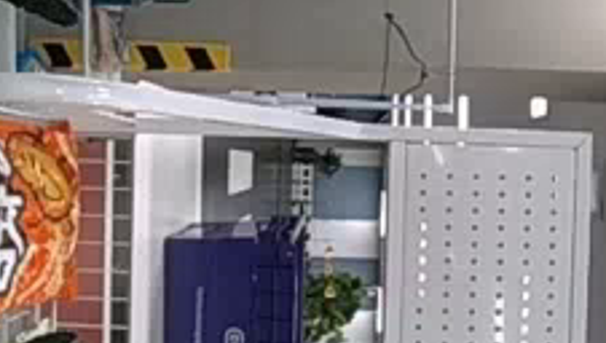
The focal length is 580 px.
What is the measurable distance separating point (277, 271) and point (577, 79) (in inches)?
61.23

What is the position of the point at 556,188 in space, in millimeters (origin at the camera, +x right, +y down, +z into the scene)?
(238, 17, 539)

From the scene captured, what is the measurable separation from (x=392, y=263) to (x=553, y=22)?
6.246ft

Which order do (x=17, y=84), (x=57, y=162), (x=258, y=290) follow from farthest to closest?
1. (x=258, y=290)
2. (x=57, y=162)
3. (x=17, y=84)

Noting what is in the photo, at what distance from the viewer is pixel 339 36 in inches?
86.12

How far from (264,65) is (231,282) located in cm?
105.9

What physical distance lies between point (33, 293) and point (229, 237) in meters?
0.929

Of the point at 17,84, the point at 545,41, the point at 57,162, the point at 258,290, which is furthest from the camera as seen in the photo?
the point at 545,41

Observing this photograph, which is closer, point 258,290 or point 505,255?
point 505,255

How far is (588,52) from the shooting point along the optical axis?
6.955 ft

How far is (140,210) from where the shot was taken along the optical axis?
4.110 feet

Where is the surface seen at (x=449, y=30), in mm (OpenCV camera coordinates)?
(527, -507, 2085)

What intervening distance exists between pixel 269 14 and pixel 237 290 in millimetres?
1192

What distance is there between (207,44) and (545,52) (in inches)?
49.75

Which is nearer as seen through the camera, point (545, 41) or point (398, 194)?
point (398, 194)

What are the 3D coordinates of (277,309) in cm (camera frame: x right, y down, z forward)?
(-5.9, 32.6, 136.9)

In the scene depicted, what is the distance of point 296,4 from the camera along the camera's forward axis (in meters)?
2.184

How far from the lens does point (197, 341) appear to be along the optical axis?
1407 millimetres

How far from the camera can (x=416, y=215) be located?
0.539 metres

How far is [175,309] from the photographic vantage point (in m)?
1.413

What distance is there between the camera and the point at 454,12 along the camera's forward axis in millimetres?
1973

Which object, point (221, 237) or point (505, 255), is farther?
point (221, 237)

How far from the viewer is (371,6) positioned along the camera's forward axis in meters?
2.169
